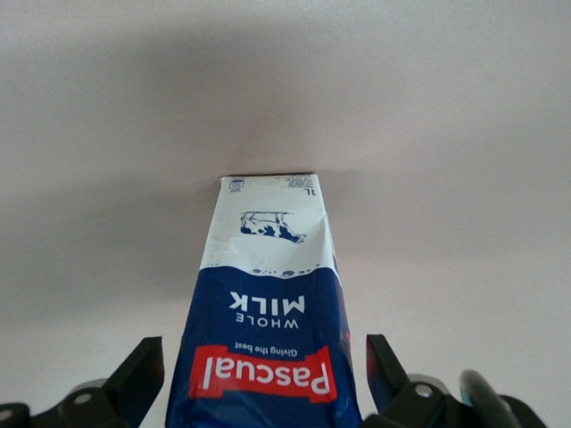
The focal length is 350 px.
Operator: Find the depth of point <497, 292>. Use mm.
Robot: Roughly 339 millimetres.
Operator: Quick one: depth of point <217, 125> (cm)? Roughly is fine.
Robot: 25 centimetres, roughly.
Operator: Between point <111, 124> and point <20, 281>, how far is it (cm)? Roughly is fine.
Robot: Just about 19 centimetres.
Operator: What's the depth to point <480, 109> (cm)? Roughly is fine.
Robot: Estimated at 25 centimetres.
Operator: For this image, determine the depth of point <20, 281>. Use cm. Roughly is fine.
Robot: Estimated at 31 centimetres.
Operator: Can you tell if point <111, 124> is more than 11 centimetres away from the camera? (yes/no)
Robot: Yes
